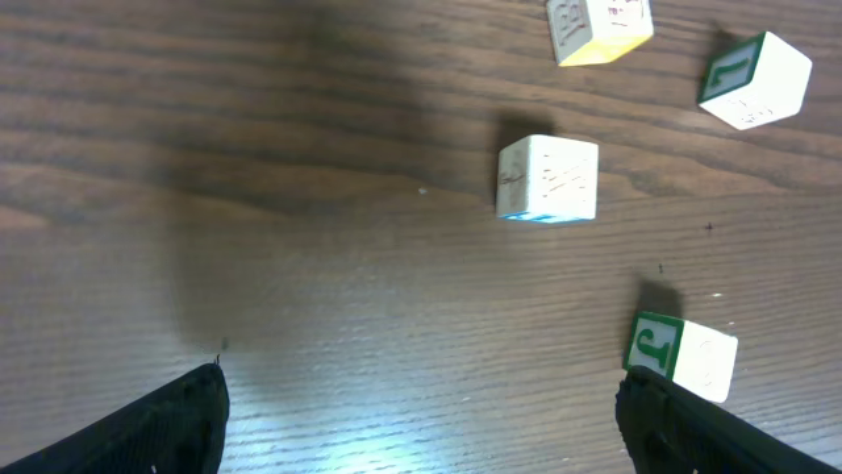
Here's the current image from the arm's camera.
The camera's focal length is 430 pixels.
<question>With a barrier placed midway between the pale cube near (753, 92) and the yellow-topped cube near (600, 28), which side of it in the image, left or right, would the arm reach to grab the pale cube near (753, 92)?</question>
<answer>right</answer>
<question>If someone who confuses left with right were asked to point at the object on the left here, which would they point at, the yellow-topped cube near (600, 28) or the pale cube near (753, 92)?</question>
<answer>the pale cube</answer>
